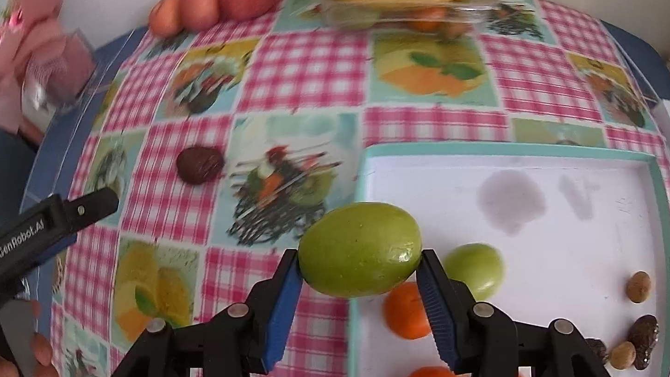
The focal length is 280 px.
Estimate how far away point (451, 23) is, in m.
0.245
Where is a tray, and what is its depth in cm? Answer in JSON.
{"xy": [565, 280], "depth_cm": 16.6}
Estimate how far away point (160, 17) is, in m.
0.301
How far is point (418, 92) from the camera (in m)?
0.235
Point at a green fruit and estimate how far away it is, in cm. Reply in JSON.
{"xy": [362, 248], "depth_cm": 10.2}
